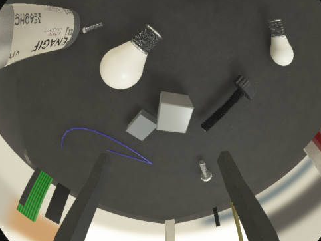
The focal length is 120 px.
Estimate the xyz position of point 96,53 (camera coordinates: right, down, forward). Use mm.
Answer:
(-92, -95, 140)

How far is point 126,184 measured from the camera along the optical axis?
1.128 feet

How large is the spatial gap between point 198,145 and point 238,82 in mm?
146

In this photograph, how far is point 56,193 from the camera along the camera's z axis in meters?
0.969

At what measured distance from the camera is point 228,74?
15.4 centimetres

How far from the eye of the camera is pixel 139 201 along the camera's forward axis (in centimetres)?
44.4

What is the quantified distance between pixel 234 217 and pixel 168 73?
2.489m

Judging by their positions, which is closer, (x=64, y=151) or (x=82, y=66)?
(x=82, y=66)

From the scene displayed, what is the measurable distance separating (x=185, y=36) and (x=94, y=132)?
231mm

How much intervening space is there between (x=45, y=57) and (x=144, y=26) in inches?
7.44

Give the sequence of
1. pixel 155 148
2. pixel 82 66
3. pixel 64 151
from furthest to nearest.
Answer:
pixel 64 151
pixel 155 148
pixel 82 66

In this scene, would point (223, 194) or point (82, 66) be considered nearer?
point (82, 66)

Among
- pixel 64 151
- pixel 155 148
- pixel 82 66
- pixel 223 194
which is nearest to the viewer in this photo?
pixel 82 66

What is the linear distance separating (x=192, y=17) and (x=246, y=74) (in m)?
0.118

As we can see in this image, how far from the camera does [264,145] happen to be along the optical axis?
0.806 feet

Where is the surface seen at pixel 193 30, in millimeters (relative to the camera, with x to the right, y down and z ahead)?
(41, -115, 124)

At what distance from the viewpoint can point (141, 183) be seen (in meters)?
0.332

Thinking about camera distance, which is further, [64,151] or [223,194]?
[223,194]

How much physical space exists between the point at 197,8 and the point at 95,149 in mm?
323

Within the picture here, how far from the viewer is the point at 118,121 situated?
8.08 inches

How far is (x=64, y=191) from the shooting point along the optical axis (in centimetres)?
107.3

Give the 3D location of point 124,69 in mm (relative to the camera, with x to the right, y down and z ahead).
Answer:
(-36, -50, 110)

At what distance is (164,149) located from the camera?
0.794ft
